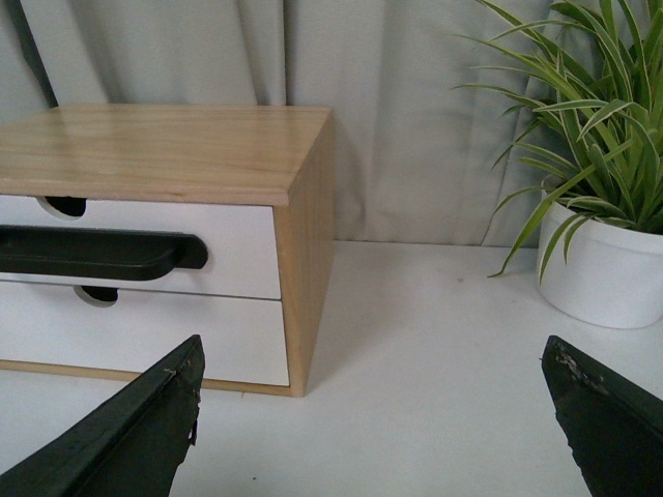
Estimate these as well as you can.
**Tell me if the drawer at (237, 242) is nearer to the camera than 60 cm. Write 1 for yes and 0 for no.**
1

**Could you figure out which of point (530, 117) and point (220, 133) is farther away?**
point (530, 117)

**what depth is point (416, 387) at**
about 39.9 cm

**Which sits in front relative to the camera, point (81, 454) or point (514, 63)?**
point (81, 454)

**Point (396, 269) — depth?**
about 57.1 cm

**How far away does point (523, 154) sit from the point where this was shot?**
about 51.0 cm

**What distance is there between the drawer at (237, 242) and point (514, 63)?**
about 37.8 cm

